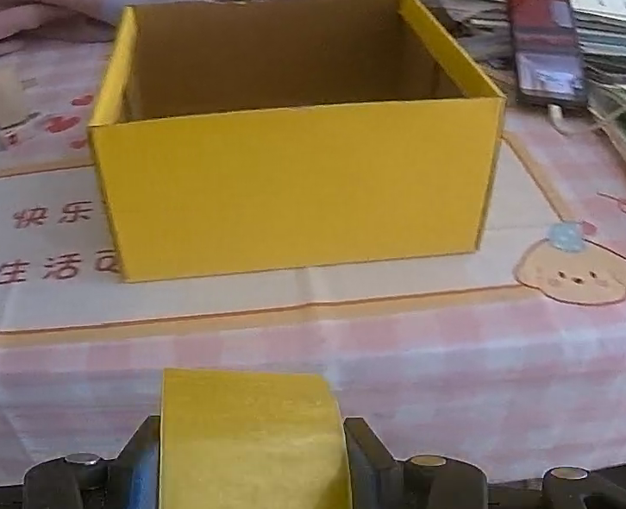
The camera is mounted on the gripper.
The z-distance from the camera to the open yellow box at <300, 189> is 0.38 meters.
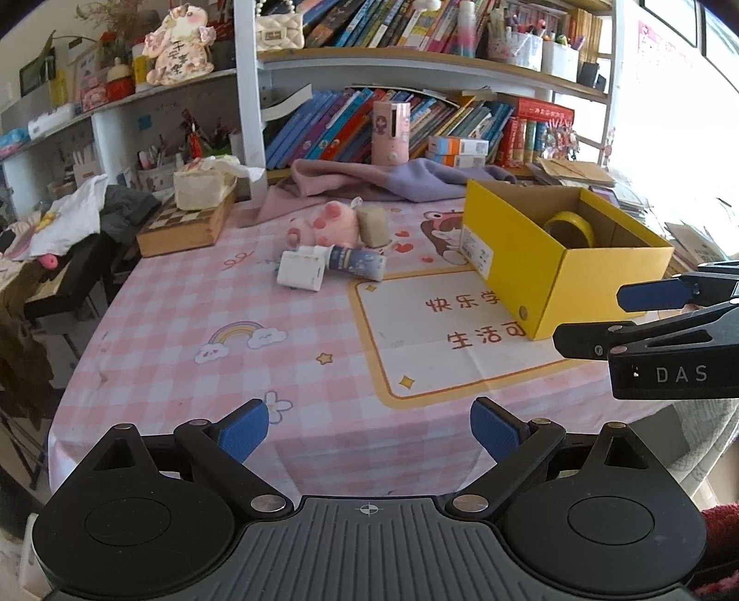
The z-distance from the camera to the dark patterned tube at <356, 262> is 0.43 meters.
